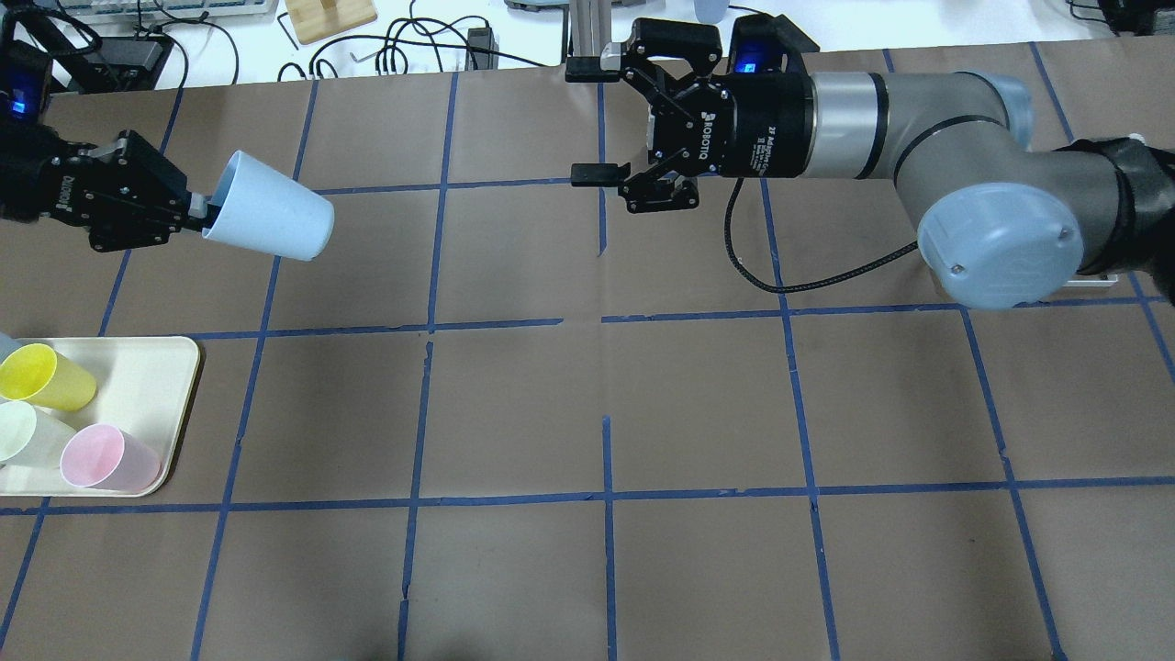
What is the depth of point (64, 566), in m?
0.787
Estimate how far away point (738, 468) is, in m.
0.794
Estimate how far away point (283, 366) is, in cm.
87.6
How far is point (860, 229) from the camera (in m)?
0.918
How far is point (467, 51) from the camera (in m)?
1.178
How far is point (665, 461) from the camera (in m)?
0.798
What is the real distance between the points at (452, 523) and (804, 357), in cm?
49.6
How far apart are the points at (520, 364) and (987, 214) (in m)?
0.605
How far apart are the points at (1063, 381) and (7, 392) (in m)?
1.337
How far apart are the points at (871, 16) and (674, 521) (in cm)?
101.6
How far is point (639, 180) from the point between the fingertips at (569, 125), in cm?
6.9
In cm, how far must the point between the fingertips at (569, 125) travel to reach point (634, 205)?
8.5
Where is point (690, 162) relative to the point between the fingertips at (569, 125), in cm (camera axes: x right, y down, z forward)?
9.3, 2.5, 1.0
